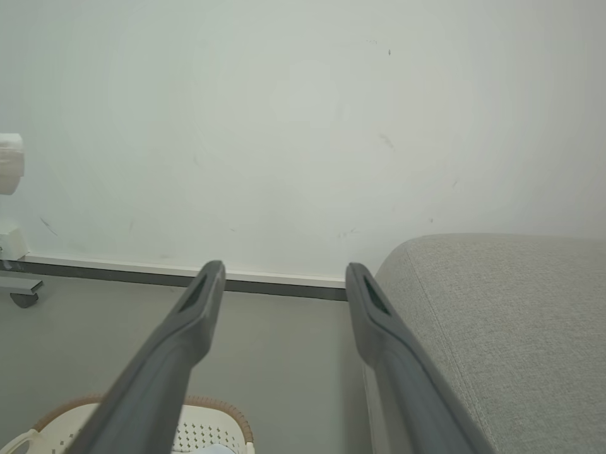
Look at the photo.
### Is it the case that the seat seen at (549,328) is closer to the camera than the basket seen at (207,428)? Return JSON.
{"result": true}

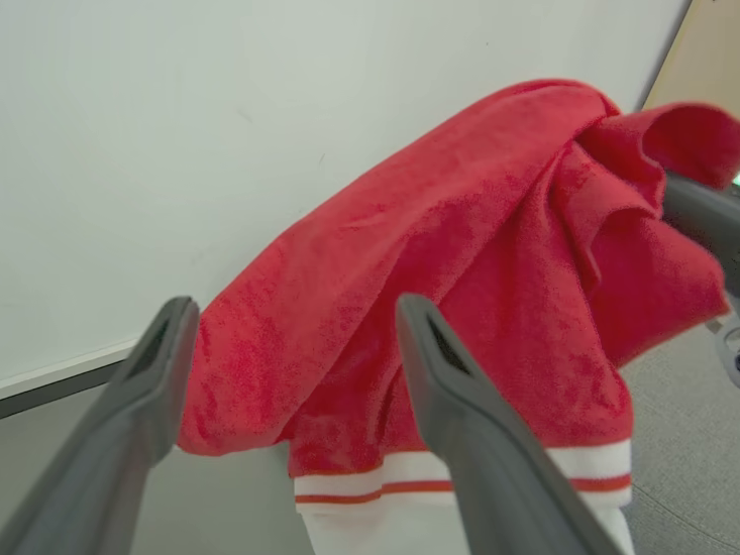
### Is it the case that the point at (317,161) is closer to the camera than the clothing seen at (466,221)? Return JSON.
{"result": false}

